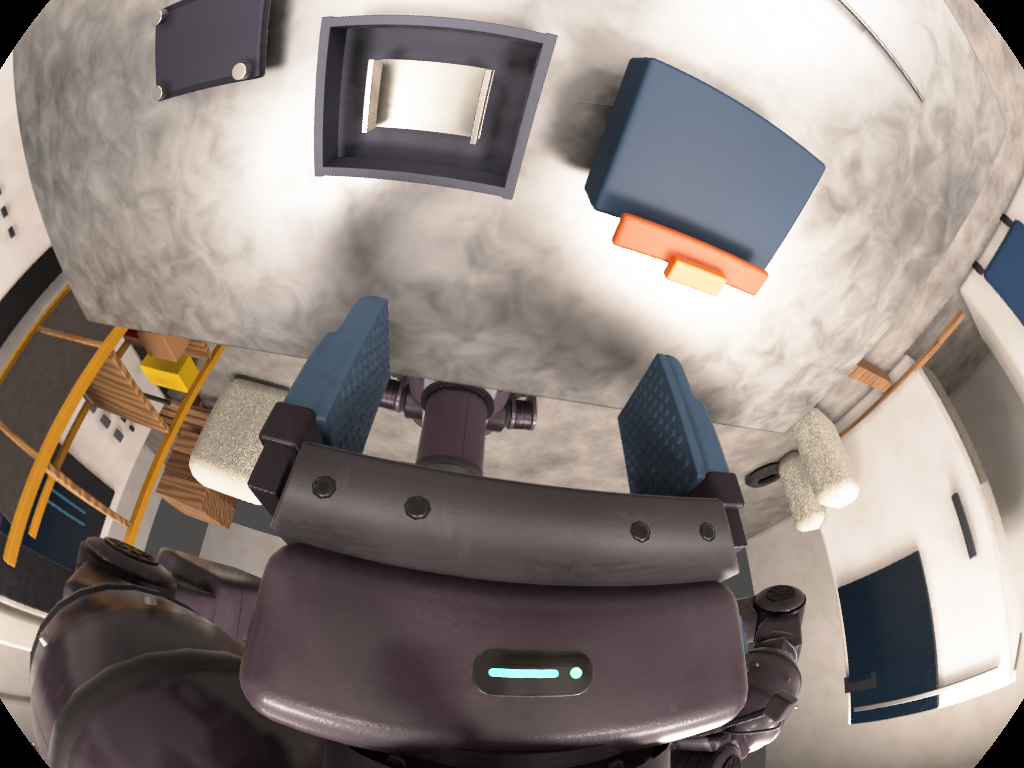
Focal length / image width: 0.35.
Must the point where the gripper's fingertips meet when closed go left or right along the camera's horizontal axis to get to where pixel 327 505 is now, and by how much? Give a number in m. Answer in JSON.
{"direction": "left", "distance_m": 0.034}

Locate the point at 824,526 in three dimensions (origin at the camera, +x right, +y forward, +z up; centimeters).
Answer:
(246.9, 194.9, -112.6)

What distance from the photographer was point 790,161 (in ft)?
0.58

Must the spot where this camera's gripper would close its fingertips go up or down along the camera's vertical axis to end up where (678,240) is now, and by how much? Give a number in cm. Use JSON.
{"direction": "up", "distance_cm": 9.3}

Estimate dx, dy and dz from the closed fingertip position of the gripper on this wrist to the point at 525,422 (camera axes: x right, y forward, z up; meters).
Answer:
(0.040, 0.980, -0.126)

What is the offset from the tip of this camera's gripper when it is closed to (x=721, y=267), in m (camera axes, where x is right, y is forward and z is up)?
(0.157, 0.102, 0.081)

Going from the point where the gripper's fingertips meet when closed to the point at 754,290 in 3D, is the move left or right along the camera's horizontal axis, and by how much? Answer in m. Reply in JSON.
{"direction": "right", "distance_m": 0.198}

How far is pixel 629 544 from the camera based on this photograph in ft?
0.21

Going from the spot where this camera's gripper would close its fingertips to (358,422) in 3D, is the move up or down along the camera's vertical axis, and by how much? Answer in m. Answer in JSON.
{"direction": "down", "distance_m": 0.019}

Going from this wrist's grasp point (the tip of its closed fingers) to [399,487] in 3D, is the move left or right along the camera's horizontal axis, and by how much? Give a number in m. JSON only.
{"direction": "left", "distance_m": 0.022}

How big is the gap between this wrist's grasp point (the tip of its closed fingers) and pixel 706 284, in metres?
0.19

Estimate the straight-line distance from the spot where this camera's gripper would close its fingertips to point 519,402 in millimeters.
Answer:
997

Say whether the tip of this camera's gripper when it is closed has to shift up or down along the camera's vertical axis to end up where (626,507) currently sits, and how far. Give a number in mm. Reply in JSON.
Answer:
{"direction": "down", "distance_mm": 32}

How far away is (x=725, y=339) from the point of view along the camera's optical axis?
1.369 feet

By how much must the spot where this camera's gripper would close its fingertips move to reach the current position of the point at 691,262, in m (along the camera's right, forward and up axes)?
(0.127, 0.097, 0.080)

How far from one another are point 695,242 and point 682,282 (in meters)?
0.03

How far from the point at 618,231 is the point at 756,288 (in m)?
0.13

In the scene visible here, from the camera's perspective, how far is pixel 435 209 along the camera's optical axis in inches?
12.00

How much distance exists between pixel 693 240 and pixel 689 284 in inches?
1.30

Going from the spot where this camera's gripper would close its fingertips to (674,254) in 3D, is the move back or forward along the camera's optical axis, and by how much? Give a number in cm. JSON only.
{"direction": "forward", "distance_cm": 9.8}
